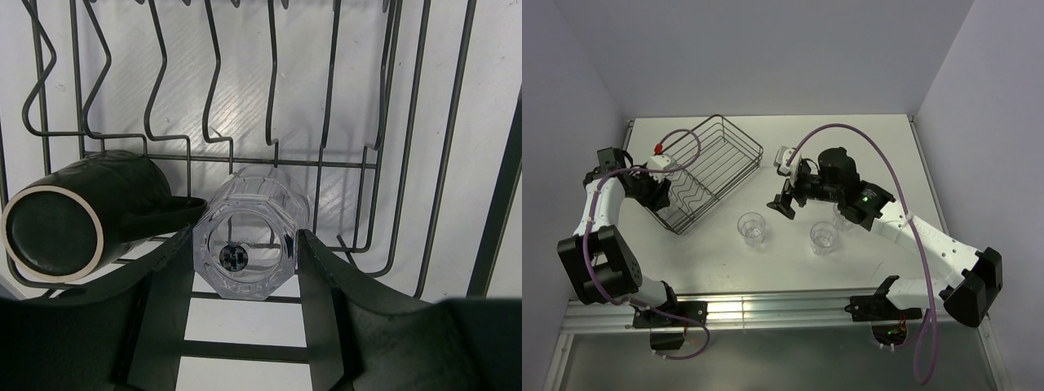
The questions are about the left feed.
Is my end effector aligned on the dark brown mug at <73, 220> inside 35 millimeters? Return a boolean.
false
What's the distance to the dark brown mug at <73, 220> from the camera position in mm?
roughly 150 millimeters
